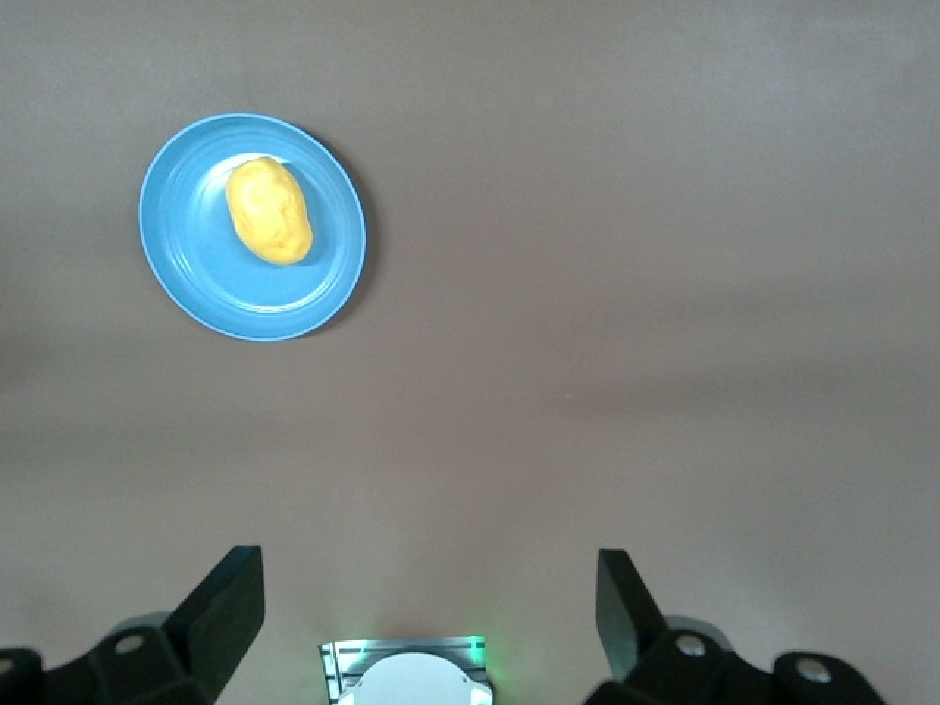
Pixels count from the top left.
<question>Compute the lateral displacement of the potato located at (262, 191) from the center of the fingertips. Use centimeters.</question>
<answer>Measured sideways from the fingers, the position of the potato located at (262, 191) is 16.0 centimeters left.</answer>
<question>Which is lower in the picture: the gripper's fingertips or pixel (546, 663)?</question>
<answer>In the picture, pixel (546, 663) appears lower than the gripper's fingertips.</answer>
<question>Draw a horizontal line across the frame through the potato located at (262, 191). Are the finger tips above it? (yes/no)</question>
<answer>No.</answer>
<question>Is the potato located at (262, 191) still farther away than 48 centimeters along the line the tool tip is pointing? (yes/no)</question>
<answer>no</answer>
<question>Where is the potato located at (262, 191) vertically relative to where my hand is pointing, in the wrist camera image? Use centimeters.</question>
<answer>The up/down offset of the potato located at (262, 191) from the tool axis, in the gripper frame, is 15.8 centimeters up.</answer>
